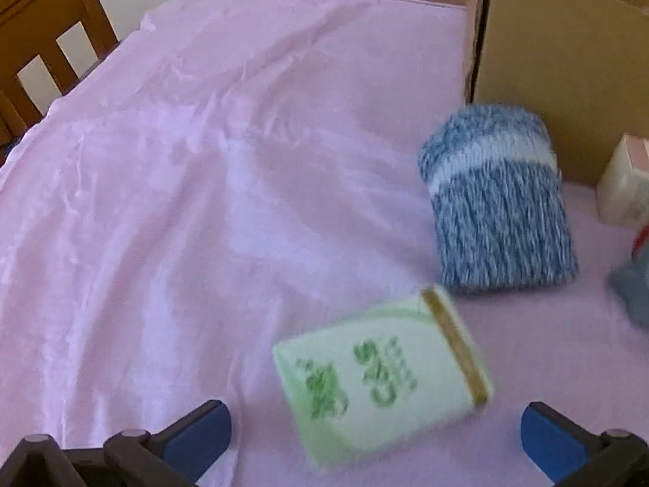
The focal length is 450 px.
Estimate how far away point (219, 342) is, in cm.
16.4
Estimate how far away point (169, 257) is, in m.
0.18
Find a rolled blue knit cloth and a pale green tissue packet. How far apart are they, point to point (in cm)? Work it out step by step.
Rolled blue knit cloth: pixel (499, 209), depth ≈ 15.8 cm
Pale green tissue packet: pixel (382, 379), depth ≈ 13.7 cm
Difference in the image plane ≈ 7.3 cm
Depth difference = 15.8 - 13.7 = 2.1 cm
Straight-line distance = √(difference in the image plane² + depth difference²) = √(7.3² + 2.1²) = 7.6 cm
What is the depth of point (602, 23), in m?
0.13
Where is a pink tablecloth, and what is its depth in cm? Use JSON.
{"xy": [160, 197], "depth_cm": 20.3}
